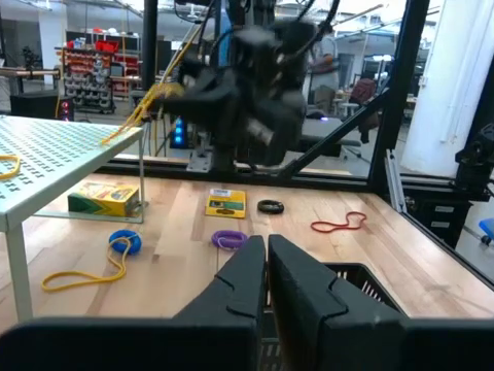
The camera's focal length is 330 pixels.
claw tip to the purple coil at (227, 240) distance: 39.7 centimeters
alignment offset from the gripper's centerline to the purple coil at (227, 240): left: 2.4 centimeters / down: 18.9 centimeters
